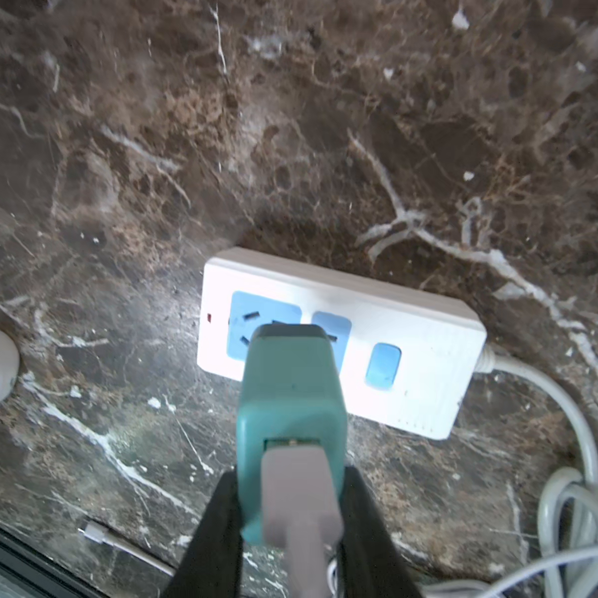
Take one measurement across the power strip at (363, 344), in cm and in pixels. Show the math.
True span ≈ 12.6 cm
Endpoints: (201, 296), (471, 377)
Span in the image = √((471 − 201)² + (377 − 296)²) = 282 px
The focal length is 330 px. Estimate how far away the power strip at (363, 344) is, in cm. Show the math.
Distance from the camera = focal length × true span / span in the image = 330 × 12.6 / 282 = 14.7 cm
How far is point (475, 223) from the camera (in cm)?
15.6
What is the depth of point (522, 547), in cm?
20.0
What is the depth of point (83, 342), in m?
0.225
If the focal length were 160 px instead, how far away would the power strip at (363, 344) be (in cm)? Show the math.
Distance from the camera = focal length × true span / span in the image = 160 × 12.6 / 282 = 7.1 cm
